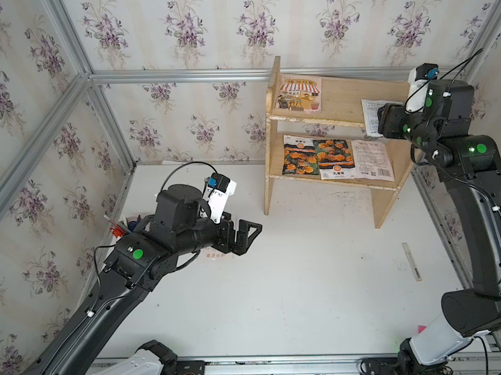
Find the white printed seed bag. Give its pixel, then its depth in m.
(372, 161), 0.931 m
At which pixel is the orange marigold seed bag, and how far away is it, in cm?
(335, 158), 94.6 cm
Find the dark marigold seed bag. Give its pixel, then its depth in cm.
(301, 156), 94.2 cm
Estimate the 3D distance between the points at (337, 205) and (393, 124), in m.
0.525
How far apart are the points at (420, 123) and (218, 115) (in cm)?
73.5
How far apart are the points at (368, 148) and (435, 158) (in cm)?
50.3
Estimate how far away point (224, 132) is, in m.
1.161
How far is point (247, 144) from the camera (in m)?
1.202
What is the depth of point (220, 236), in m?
0.578
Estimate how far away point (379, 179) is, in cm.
89.1
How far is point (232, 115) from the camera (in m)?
1.103
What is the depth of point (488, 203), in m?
0.439
